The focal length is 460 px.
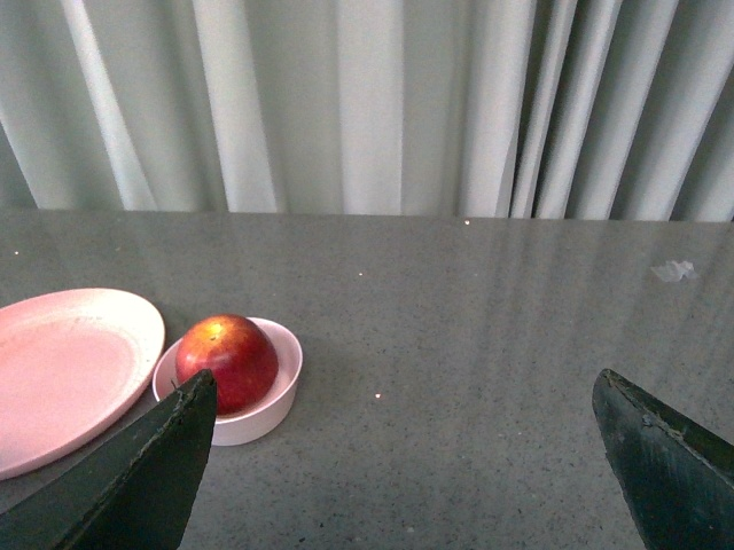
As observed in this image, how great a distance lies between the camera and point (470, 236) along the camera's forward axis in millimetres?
674

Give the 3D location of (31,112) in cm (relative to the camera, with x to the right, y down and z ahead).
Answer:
(-50.2, -25.1, 67.6)

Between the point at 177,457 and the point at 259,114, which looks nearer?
the point at 177,457

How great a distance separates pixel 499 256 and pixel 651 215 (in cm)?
27.3

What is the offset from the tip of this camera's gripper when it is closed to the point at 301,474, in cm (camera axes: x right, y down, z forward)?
(-5.8, 12.5, 24.3)

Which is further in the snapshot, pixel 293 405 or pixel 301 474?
pixel 293 405

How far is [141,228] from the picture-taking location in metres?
0.697

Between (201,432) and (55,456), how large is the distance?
346 mm

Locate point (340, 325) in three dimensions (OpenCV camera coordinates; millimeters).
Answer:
(-29, 49, 493)

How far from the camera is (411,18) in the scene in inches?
22.47

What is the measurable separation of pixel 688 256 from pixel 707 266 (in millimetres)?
29

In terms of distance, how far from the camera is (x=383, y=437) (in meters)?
0.372

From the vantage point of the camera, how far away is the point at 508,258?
61.6 cm

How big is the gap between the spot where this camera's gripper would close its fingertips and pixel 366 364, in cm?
34.8

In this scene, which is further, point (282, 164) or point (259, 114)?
point (282, 164)

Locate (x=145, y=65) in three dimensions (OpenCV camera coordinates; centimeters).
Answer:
(-30.4, -29.4, 61.8)

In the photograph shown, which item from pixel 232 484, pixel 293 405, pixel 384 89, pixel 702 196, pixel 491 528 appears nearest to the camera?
pixel 491 528

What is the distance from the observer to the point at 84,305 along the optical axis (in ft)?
1.653

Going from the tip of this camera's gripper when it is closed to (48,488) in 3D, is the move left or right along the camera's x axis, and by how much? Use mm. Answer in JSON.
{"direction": "left", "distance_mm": 54}

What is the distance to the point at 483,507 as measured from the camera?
1.056 ft

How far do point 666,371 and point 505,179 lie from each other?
341 millimetres

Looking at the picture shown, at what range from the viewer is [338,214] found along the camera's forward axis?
29.15 inches

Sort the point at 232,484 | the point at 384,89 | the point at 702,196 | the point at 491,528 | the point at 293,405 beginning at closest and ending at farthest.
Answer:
1. the point at 491,528
2. the point at 232,484
3. the point at 293,405
4. the point at 384,89
5. the point at 702,196

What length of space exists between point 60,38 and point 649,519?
0.812 metres

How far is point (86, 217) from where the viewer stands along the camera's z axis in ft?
2.416

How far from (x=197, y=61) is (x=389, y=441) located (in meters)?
0.568

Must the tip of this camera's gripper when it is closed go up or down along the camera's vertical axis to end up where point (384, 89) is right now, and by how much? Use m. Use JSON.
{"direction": "up", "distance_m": 0.282}
